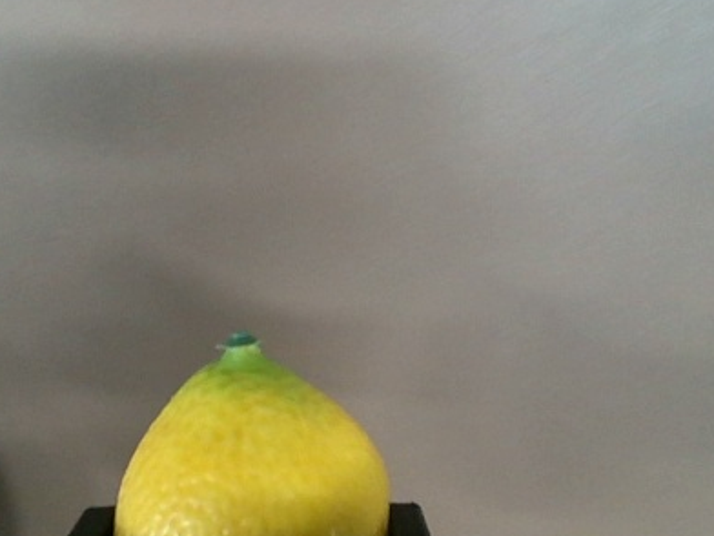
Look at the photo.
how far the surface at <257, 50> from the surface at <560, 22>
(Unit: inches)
My estimate is 3.9in.
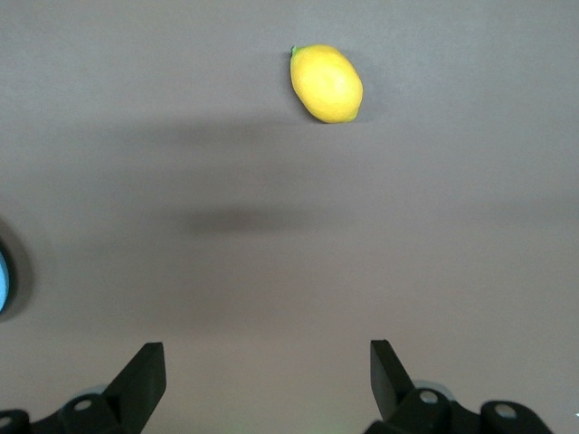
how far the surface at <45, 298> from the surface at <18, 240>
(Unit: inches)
My estimate is 3.6in.
